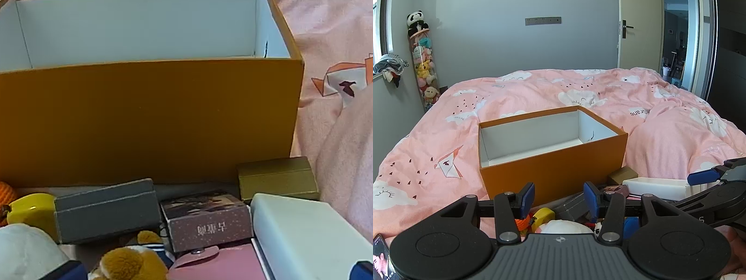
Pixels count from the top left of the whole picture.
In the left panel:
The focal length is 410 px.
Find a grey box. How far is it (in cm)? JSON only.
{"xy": [105, 210], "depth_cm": 26.4}
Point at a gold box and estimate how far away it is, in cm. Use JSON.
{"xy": [278, 178], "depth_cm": 30.6}
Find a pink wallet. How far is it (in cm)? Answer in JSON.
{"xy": [222, 270], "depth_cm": 24.9}
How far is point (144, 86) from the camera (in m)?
0.271
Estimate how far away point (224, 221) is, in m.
0.266
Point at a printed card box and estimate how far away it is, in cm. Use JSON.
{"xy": [208, 221], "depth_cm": 26.4}
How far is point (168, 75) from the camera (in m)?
0.265
